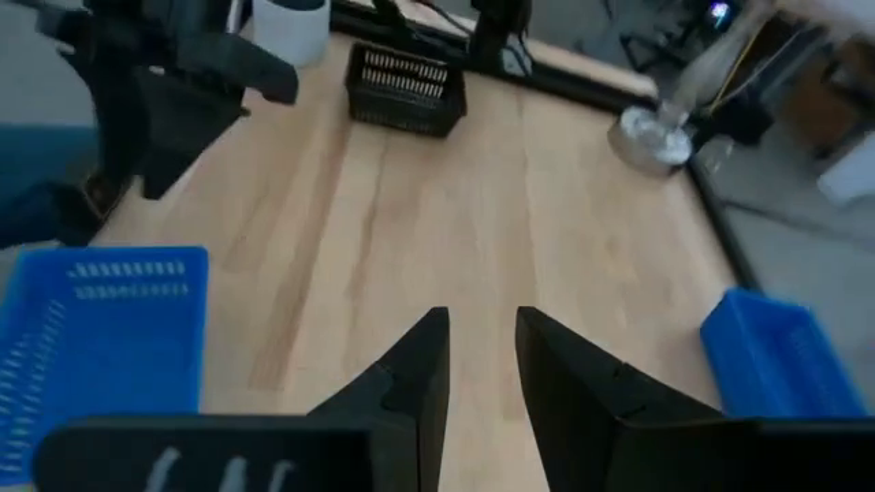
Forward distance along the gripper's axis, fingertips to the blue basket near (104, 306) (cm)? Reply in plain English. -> Only counting the approach direction, the blue basket near (104, 306) is forward of the fingertip plane by 20.8 centimeters.
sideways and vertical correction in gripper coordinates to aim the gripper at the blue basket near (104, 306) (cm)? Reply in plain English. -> In the gripper frame, pointing the fingers straight at the blue basket near (104, 306) calls for a shift of 27.2 centimeters left and 10.7 centimeters down.
